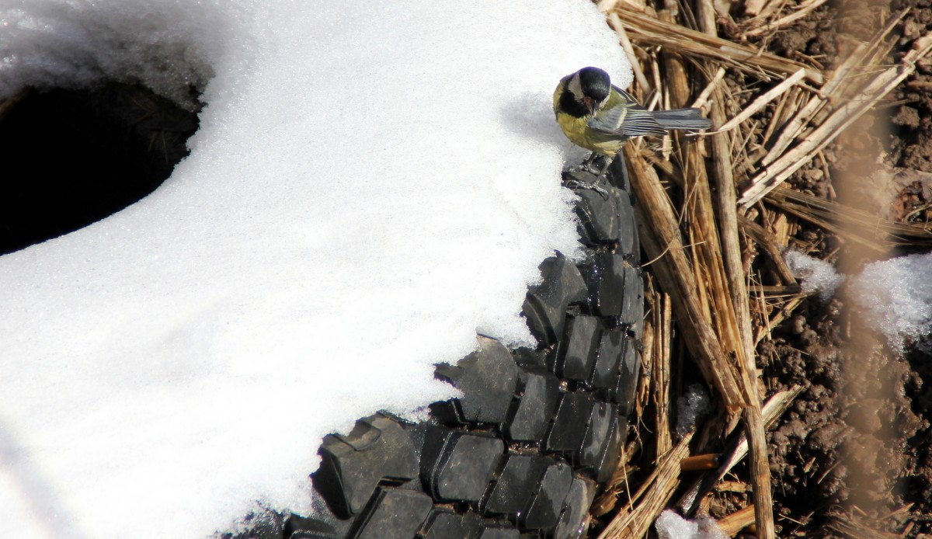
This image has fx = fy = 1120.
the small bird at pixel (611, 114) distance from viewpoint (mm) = 892
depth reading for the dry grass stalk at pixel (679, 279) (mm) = 932
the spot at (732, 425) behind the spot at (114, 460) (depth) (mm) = 273
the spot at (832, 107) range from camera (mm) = 1016
